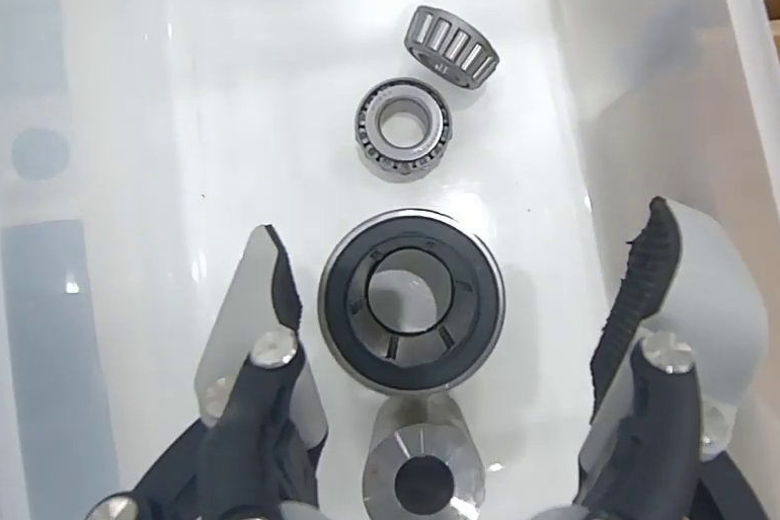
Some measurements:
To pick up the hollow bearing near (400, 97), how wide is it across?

Approx. 1.5 inches

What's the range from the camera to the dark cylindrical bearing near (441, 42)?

Approx. 6.8 inches

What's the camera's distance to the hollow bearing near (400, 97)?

Approx. 7.5 inches

